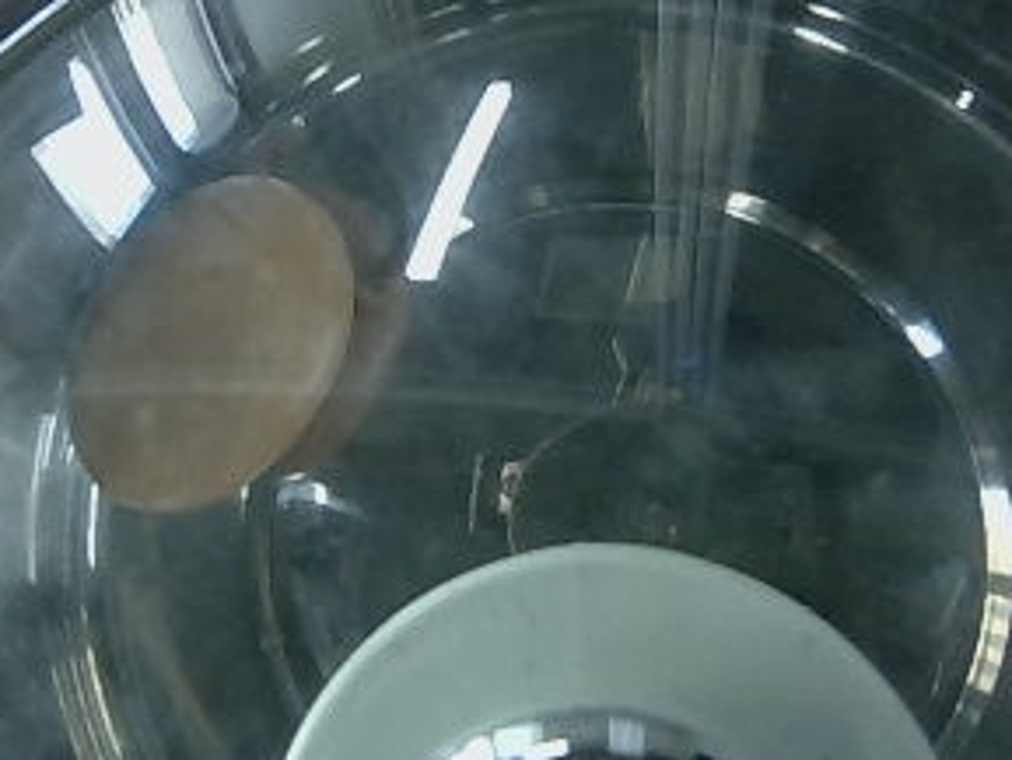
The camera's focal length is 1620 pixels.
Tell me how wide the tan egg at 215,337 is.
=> about 3.3 cm
